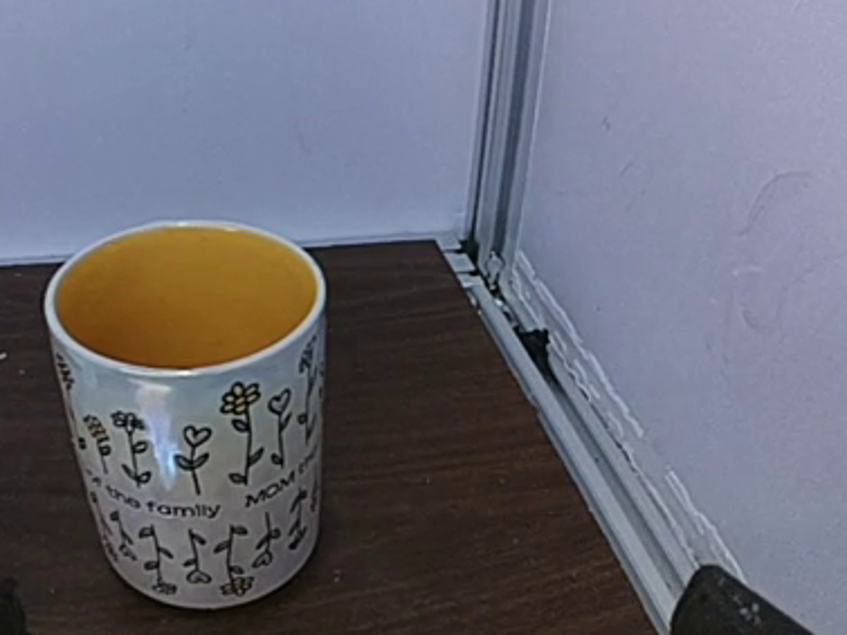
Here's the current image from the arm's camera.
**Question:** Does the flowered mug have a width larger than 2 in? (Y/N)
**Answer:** Y.

